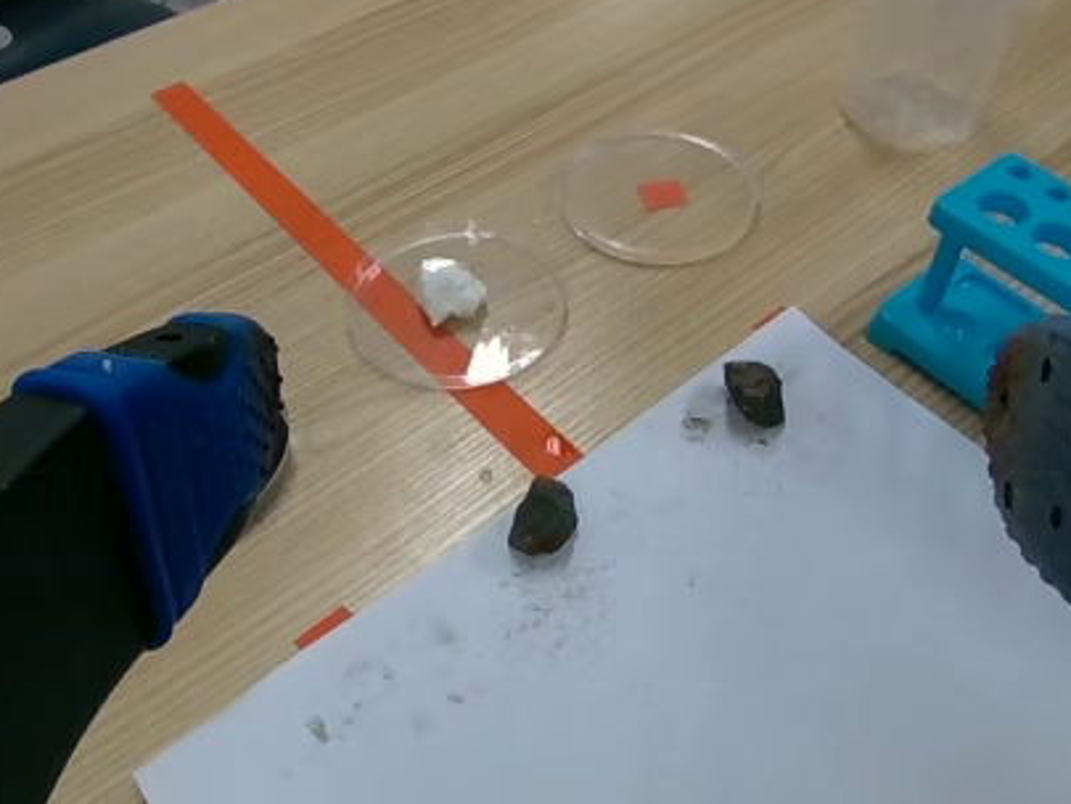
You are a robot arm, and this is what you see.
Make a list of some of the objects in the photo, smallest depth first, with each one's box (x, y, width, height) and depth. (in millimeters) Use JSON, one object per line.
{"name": "black rock", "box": [508, 479, 71, 79], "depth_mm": 353}
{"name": "black rock", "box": [725, 362, 60, 66], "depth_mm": 386}
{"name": "clear petri dish", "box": [346, 227, 223, 164], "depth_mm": 433}
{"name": "white rock", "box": [418, 257, 69, 68], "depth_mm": 433}
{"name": "clear petri dish", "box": [561, 130, 201, 137], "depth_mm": 485}

